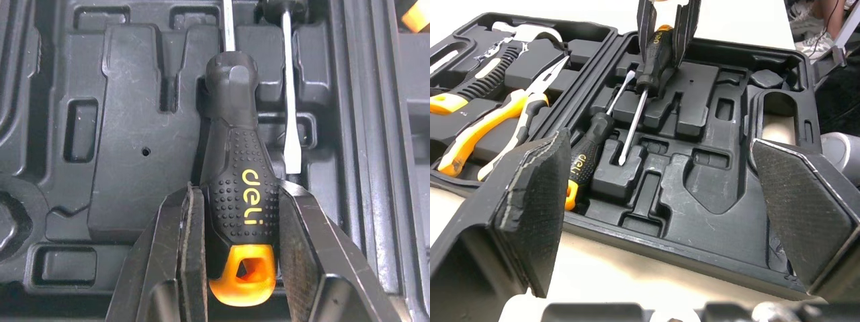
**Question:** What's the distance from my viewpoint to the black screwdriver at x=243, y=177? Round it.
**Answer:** 8 centimeters

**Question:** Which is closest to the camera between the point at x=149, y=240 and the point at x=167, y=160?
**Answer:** The point at x=149, y=240

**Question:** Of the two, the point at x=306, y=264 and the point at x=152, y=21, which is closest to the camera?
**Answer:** The point at x=306, y=264

